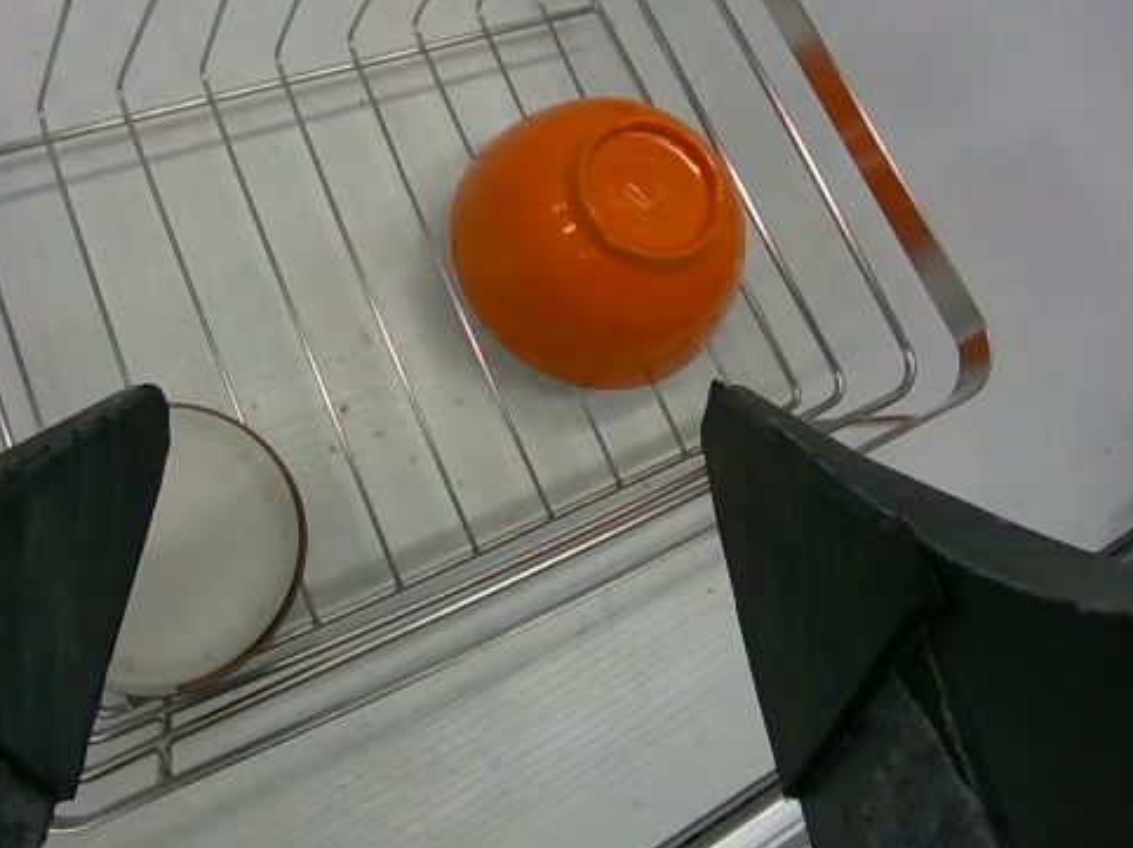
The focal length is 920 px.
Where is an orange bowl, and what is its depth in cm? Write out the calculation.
Pixel: (595, 214)
Endpoints: (452, 243), (743, 243)
Size in pixels = 743 − 452 = 291 px
Actual size ≈ 10.6 cm
Distance = focal length × actual size ÷ size in pixels = 920 × 10.6 ÷ 291 = 33.5 cm
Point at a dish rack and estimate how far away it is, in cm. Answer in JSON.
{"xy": [193, 8], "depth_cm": 38.7}
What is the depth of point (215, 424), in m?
0.227
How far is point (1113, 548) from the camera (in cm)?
40.8
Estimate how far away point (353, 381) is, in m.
0.350
